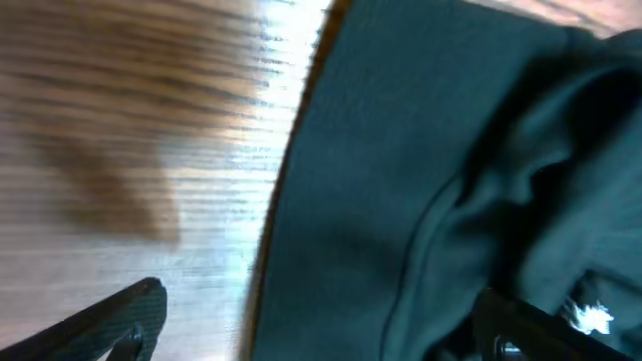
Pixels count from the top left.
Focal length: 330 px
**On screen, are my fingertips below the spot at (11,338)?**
No.

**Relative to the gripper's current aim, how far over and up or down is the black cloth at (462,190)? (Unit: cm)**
Go 5.1 centimetres right and 1.8 centimetres up.

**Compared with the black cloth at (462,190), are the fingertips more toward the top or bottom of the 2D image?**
The fingertips are closer to the bottom edge than the black cloth at (462,190).

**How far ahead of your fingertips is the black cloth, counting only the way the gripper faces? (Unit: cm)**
Around 3.2 centimetres forward.

